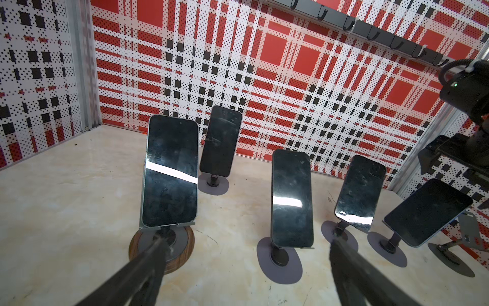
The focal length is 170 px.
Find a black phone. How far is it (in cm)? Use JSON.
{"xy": [225, 122], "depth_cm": 38.5}
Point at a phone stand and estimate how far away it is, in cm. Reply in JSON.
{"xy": [177, 236], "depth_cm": 28.4}
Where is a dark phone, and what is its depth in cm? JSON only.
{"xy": [435, 204], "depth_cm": 36.4}
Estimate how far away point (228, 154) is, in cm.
39.1
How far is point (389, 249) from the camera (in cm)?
40.1
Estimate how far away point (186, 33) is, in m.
0.506
